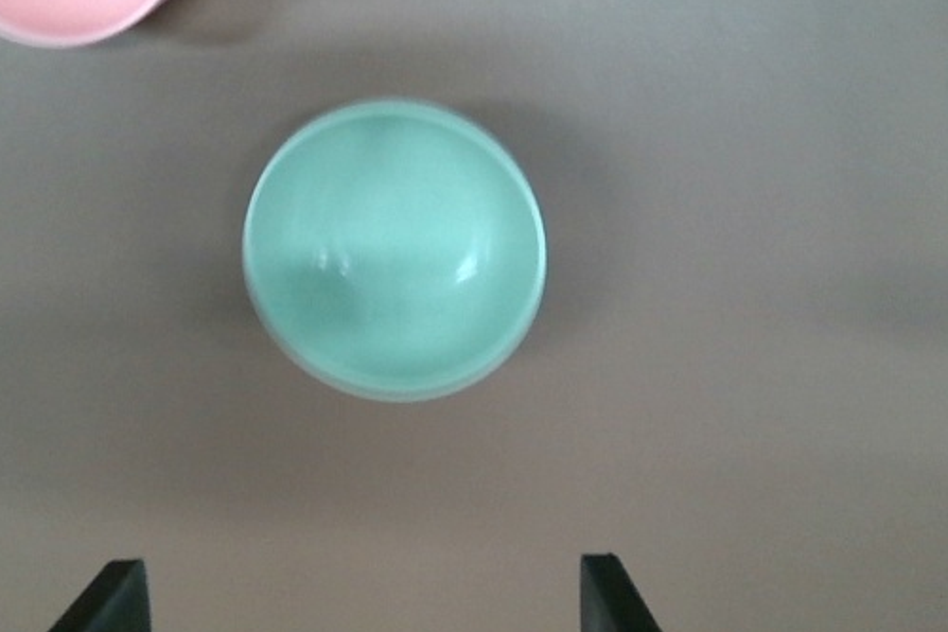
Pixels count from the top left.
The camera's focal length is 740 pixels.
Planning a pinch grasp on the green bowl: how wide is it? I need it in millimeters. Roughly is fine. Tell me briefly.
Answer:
Somewhere near 143 millimeters.
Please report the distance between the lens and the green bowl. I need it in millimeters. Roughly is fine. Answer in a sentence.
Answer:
The green bowl sits about 371 millimeters away.
